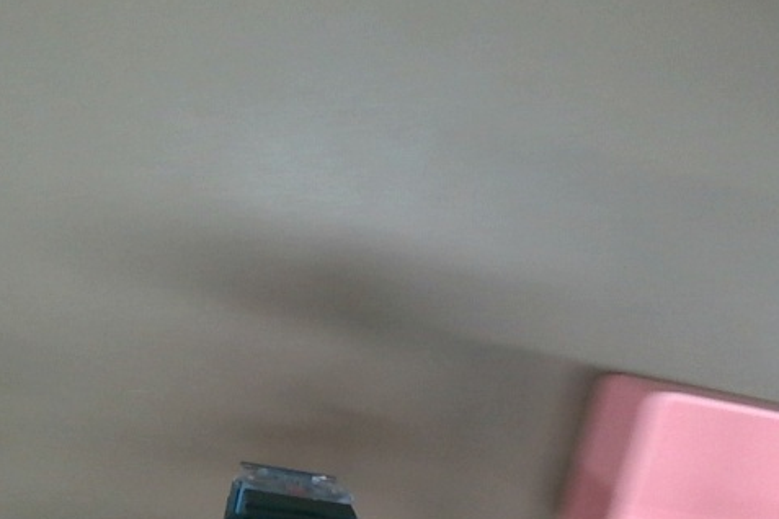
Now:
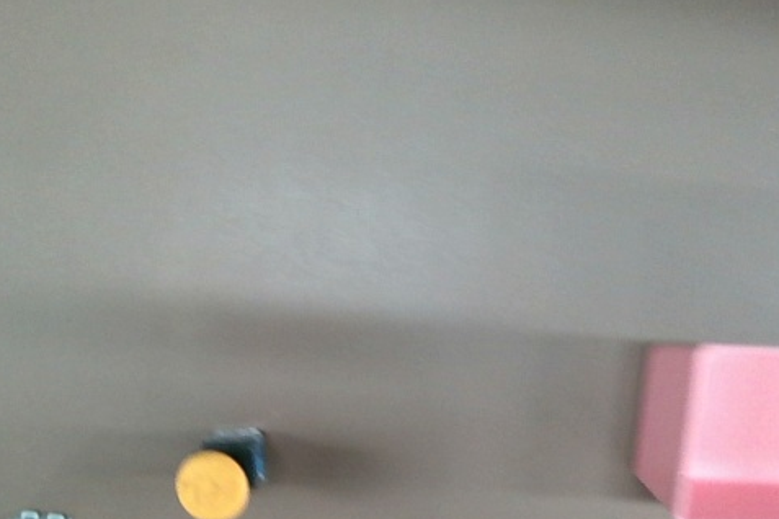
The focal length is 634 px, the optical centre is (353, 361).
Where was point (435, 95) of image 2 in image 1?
[381, 23]
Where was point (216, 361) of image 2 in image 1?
[76, 319]
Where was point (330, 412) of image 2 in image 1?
[208, 398]
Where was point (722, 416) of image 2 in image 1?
[678, 469]
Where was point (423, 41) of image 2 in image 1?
out of view
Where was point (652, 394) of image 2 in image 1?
[596, 432]
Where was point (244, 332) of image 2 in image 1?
[113, 288]
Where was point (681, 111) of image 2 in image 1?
[691, 87]
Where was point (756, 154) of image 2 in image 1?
[776, 155]
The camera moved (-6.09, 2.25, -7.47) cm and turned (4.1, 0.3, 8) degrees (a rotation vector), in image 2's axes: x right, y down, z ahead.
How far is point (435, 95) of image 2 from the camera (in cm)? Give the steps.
Same point in image 1: (381, 23)
Lens distortion: small
With the camera's turn undone = (381, 23) rotated by (-4.1, -0.3, -8) degrees = (334, 79)
Disparity in x = 334 - 435 = -101 px
Pixels from centre = 334 - 353 = -19 px
Depth = (focal length * move right - pixels from centre * move ahead) / disparity = (634 * (-6.09) - (-19) * (-7.47)) / (-101) = (-3861.06 - 141.93) / (-101) = -4002.99 / (-101) = 39.6 cm
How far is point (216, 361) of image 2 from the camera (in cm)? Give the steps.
Same point in image 1: (76, 319)
Lens distortion: small
With the camera's turn undone = (76, 319) rotated by (-4.1, -0.3, -8) degrees = (72, 403)
Disparity in x = 72 - 216 = -144 px
Pixels from centre = 72 - 353 = -281 px
Depth = (focal length * move right - pixels from centre * move ahead) / disparity = (634 * (-6.09) - (-281) * (-7.47)) / (-144) = (-3861.06 - 2099.07) / (-144) = -5960.13 / (-144) = 41.4 cm
